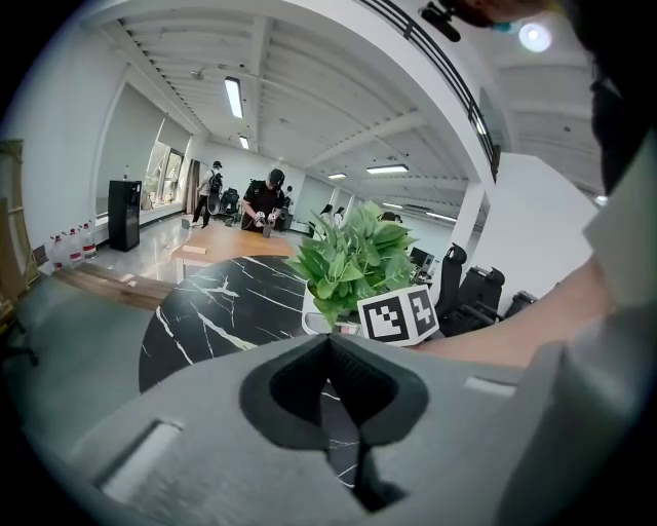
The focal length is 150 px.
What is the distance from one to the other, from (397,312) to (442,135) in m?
2.753

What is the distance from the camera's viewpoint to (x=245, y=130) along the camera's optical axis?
3144 millimetres

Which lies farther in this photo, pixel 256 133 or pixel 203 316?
pixel 256 133

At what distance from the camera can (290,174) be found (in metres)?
4.825

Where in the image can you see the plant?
[353, 261]

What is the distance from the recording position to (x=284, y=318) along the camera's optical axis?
12.64 inches

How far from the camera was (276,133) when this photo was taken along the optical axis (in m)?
3.165

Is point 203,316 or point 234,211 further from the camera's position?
point 234,211

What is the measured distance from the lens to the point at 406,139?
81.23 inches

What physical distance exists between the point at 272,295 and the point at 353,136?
341.6 centimetres

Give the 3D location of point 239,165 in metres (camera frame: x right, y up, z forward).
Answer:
(-2.898, 3.103, 4.216)

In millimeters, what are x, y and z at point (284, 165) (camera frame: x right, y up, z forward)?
(-1468, 3214, 4690)

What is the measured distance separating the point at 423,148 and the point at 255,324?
10.836ft

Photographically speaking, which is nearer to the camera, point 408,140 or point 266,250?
point 266,250

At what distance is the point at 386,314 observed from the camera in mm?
170

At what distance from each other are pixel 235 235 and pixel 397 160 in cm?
354.6

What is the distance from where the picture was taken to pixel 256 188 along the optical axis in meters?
1.702

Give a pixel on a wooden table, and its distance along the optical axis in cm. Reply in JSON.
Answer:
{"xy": [222, 241], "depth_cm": 124.8}

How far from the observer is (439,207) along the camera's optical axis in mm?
4131
